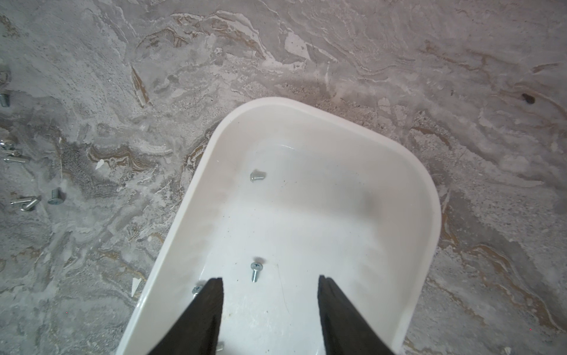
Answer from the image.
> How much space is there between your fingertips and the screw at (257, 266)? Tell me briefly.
The screw at (257, 266) sits 10.4 centimetres from the gripper's fingertips.
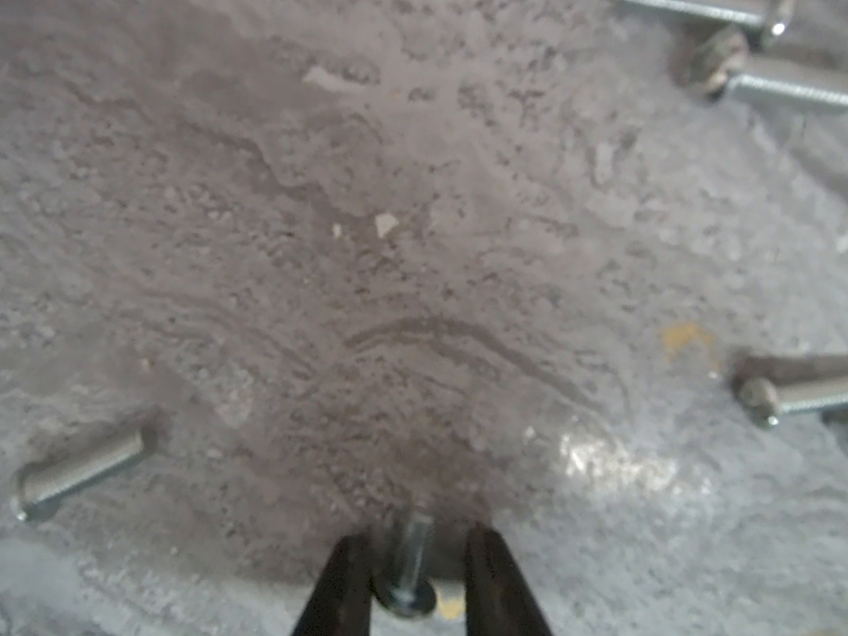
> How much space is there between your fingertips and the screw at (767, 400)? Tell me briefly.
The screw at (767, 400) sits 6.3 centimetres from the gripper's fingertips.
